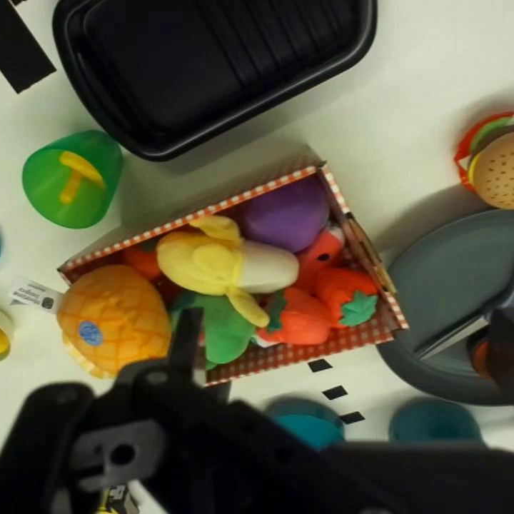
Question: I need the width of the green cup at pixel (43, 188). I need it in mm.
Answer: That'd be about 89 millimeters.

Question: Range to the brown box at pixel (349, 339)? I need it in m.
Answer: Around 0.475 meters.

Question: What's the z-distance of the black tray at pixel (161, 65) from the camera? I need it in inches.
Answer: Close to 18.0 inches.

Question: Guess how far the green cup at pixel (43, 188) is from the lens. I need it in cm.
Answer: About 46.1 centimeters.

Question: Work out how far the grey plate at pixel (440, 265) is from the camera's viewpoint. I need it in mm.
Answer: It's about 521 millimeters away.

